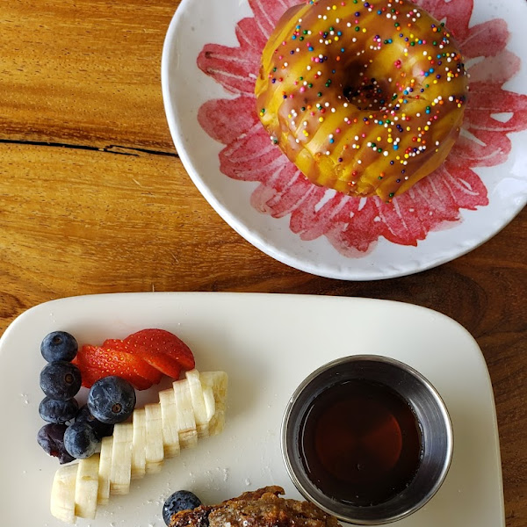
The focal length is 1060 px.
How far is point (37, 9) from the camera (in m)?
0.446
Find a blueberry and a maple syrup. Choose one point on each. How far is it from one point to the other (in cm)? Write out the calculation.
Blueberry: pixel (111, 400), depth ≈ 39.8 cm
Maple syrup: pixel (360, 443), depth ≈ 40.2 cm
Gap across the image ≈ 9.5 cm
Depth gap = 40.2 - 39.8 = 0.4 cm
Straight-line distance = √(gap across the image² + depth gap²) = √(9.5² + 0.4²) = 9.5 cm
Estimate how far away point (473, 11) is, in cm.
44.6
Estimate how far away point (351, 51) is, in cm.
41.7
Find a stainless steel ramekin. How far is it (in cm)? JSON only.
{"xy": [424, 416], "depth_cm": 39.6}
